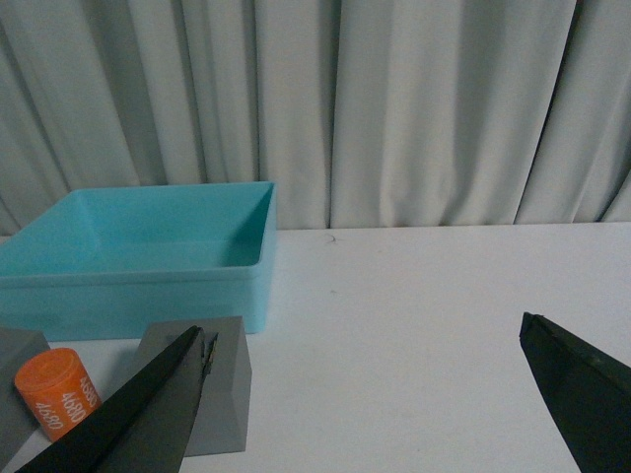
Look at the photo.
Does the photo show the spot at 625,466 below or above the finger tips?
Below
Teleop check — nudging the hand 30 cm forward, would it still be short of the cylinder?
No
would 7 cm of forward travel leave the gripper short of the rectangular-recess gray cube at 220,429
Yes
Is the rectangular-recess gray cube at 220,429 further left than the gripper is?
Yes
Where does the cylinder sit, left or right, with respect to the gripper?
Left
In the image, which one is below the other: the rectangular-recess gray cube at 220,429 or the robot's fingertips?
The rectangular-recess gray cube at 220,429
